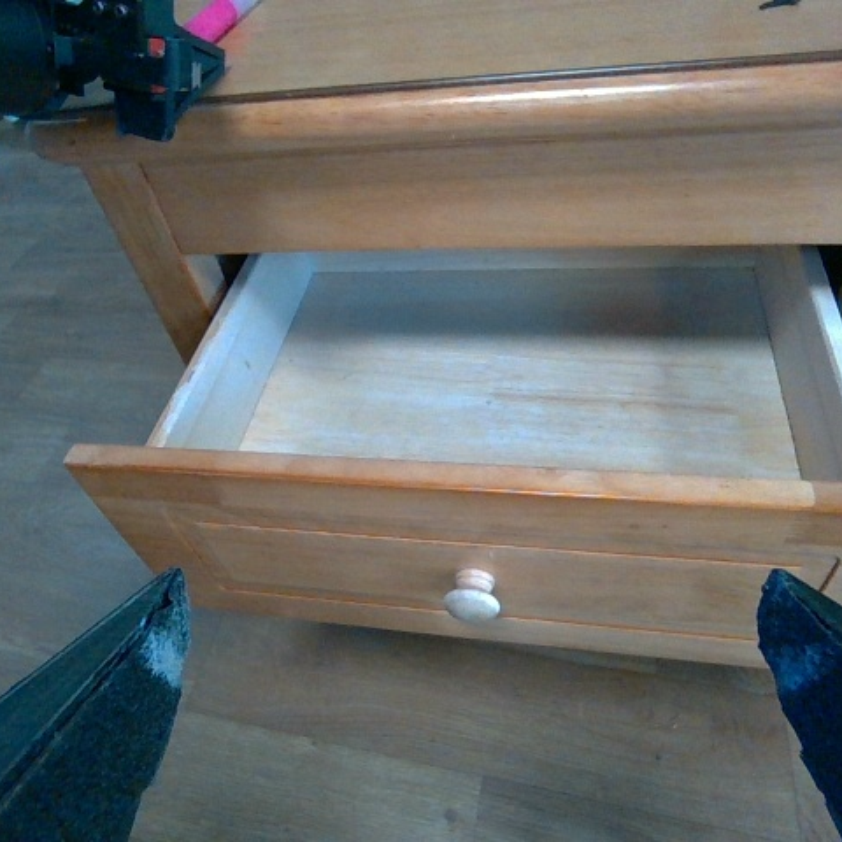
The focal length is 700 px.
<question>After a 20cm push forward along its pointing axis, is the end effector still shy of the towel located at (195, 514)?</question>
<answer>I can't tell, because I don't see any towel.</answer>
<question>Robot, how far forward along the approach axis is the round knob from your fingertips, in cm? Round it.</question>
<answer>16cm</answer>
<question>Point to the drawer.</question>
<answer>(507, 367)</answer>
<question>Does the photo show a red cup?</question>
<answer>no</answer>
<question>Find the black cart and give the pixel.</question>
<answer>I can't find the black cart in this picture.</answer>
